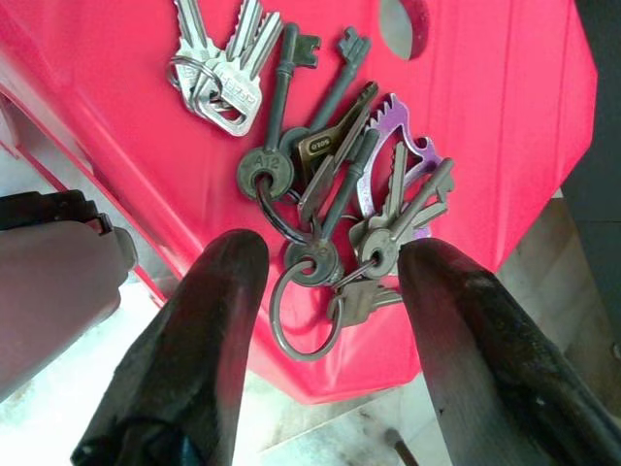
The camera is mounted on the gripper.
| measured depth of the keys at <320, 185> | 132 mm |
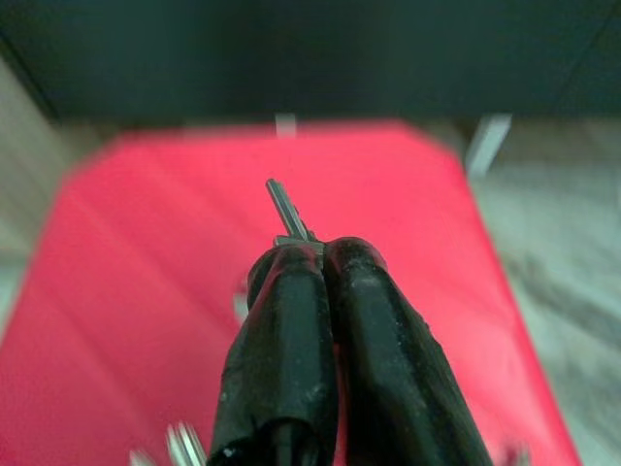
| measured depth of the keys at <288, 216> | 122 mm |
